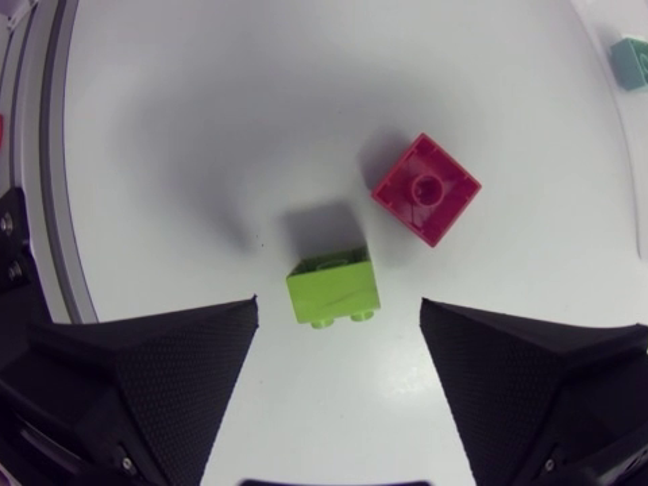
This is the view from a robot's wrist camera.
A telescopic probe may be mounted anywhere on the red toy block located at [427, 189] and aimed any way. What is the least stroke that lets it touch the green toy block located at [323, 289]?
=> 2 cm
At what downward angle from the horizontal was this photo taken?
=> 79°
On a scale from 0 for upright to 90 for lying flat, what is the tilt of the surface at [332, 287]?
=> 89°
